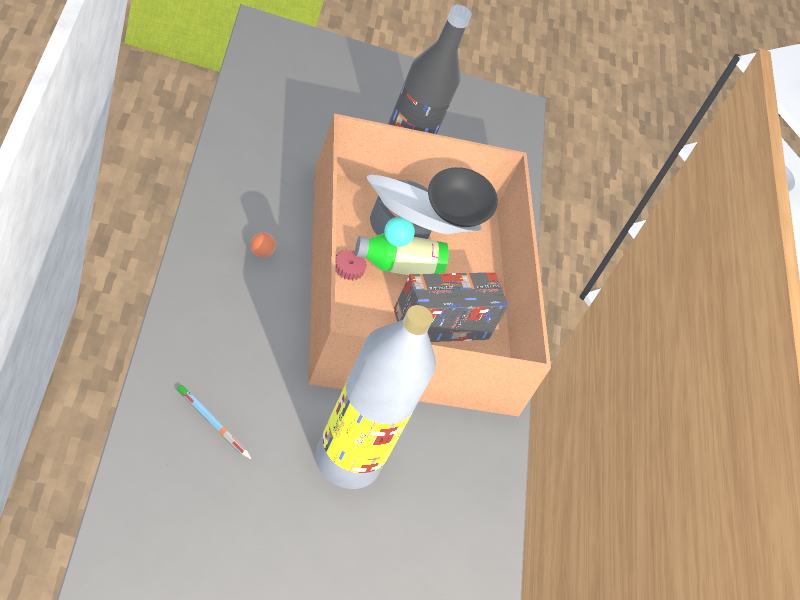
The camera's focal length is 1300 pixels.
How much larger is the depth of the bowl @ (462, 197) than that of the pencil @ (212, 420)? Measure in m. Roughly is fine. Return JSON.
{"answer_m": 0.3}
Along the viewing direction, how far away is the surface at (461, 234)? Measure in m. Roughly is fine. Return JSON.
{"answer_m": 2.0}
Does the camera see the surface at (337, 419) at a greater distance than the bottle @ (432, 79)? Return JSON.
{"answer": false}
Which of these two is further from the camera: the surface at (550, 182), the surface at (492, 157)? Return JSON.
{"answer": "surface at (550, 182)"}
